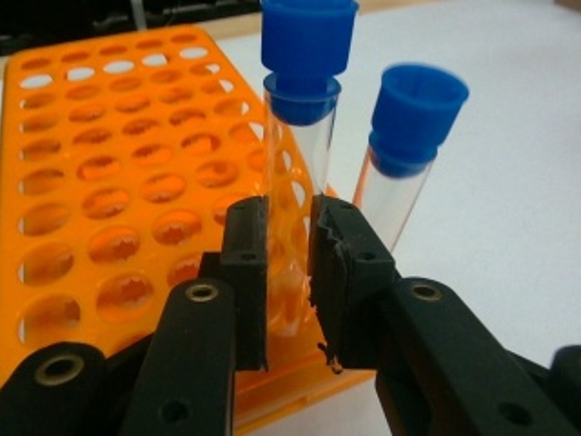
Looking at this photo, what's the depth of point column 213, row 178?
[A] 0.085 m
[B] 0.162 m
[B]
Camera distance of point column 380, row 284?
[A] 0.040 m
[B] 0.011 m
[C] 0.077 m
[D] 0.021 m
[C]
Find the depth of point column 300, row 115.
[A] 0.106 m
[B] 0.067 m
[B]
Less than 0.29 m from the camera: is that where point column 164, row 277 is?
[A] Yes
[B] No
[A]
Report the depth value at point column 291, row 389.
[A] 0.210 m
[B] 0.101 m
[B]
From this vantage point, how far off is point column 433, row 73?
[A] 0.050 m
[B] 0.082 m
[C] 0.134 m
[B]
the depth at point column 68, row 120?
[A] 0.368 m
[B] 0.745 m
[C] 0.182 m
[C]
